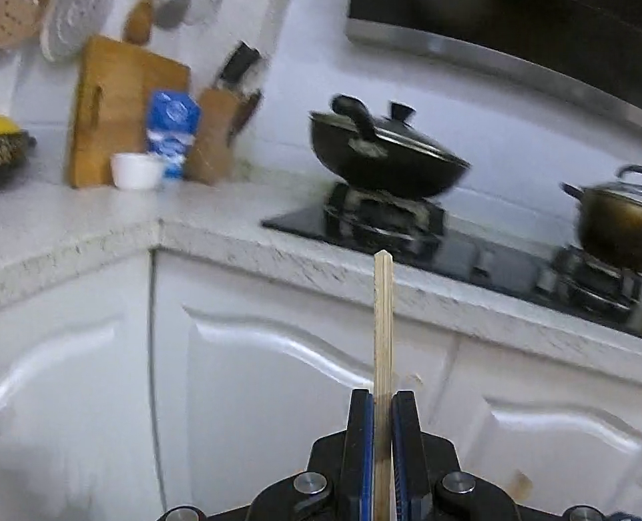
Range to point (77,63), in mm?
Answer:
Somewhere near 604 millimetres.
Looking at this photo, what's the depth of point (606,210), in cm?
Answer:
61.6 centimetres from the camera.
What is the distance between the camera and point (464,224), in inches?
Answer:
38.9 inches, roughly.
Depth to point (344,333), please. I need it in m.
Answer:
Estimated at 0.531 metres.
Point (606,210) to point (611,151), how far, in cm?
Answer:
I'd say 38.6 centimetres.
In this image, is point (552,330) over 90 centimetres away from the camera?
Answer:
no
